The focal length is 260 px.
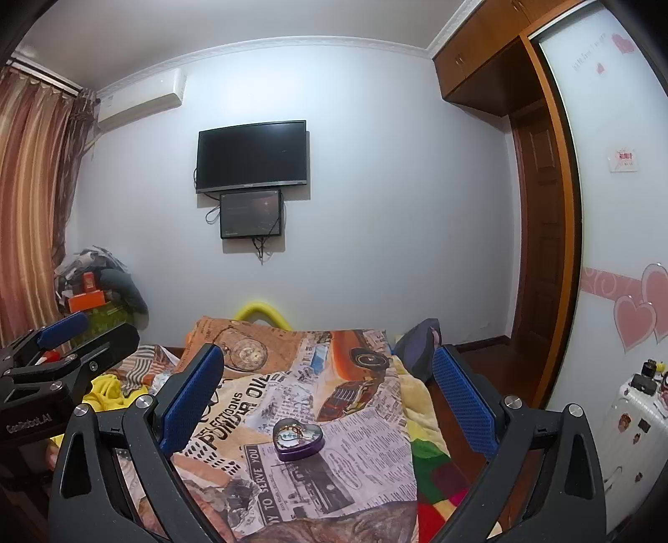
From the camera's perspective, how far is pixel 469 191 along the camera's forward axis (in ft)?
5.389

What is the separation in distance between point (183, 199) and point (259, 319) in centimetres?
97.7

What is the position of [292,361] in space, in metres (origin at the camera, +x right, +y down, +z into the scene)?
(-0.115, 0.294, 0.850)

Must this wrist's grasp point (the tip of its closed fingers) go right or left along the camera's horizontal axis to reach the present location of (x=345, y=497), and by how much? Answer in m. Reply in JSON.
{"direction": "right", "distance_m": 0.028}

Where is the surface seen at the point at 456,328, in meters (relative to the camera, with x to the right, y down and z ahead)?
(1.027, 0.412, 1.825)

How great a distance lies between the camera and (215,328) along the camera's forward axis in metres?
0.881

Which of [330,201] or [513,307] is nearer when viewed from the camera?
[330,201]

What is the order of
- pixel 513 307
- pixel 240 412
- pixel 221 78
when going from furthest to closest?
pixel 513 307 > pixel 221 78 > pixel 240 412

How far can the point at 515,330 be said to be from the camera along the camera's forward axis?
172.5 centimetres

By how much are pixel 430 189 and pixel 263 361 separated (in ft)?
4.993

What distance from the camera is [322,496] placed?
0.950 feet

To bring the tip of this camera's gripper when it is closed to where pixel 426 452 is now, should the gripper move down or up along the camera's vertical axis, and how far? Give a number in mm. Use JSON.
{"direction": "down", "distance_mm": 296}

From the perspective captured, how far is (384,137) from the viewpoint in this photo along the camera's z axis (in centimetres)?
154.0

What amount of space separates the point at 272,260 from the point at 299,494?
56.41 inches

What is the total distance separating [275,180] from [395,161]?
31.70 inches

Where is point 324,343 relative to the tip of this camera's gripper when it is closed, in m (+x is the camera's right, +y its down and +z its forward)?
(-0.008, 0.226, 0.858)

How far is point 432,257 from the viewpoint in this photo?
1703 mm

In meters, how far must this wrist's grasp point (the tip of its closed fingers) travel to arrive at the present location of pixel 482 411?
0.082

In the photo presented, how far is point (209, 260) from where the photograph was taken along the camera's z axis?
1.590 m

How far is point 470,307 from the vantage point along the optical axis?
1801 millimetres

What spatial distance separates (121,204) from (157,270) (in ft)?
2.053

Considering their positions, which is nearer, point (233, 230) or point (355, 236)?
point (233, 230)

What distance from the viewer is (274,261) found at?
1628 millimetres

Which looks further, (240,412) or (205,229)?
(205,229)

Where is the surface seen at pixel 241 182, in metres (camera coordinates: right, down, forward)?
(-0.515, -0.576, 1.454)

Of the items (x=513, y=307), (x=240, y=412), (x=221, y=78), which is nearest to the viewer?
(x=240, y=412)

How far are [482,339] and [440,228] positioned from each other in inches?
41.29
